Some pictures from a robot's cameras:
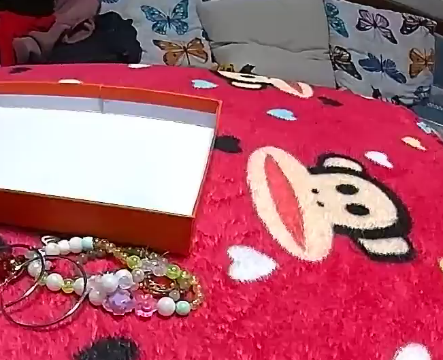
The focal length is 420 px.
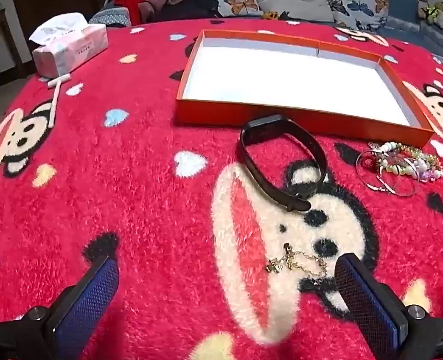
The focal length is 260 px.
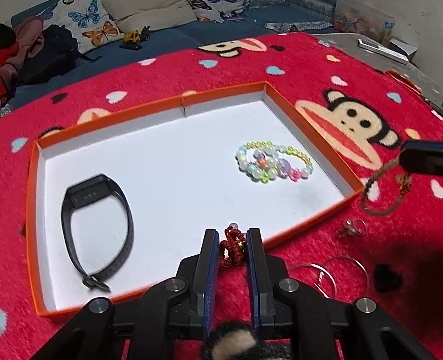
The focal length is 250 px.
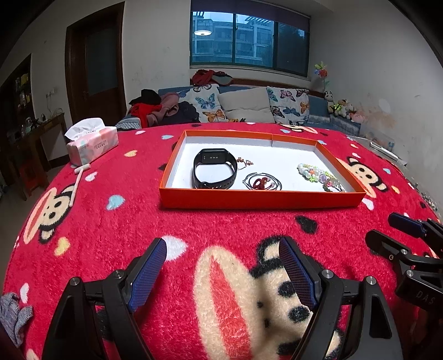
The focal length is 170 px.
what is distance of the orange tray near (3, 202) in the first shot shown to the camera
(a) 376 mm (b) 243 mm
(b)
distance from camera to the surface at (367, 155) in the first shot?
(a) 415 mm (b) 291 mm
(a)
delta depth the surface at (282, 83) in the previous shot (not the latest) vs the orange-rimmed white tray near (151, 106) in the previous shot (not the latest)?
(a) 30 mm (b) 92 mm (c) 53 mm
(b)
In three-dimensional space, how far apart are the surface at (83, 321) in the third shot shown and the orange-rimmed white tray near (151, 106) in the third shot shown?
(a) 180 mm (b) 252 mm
(b)
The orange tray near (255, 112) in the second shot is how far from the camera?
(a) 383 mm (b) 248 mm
(b)
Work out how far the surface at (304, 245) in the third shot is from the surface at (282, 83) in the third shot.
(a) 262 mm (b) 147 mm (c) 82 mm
(a)
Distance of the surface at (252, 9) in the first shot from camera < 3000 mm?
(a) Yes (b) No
(a)
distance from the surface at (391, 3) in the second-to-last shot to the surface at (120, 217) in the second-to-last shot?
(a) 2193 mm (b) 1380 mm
(a)
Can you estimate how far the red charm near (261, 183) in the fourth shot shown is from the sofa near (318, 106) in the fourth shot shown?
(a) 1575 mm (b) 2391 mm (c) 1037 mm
(b)
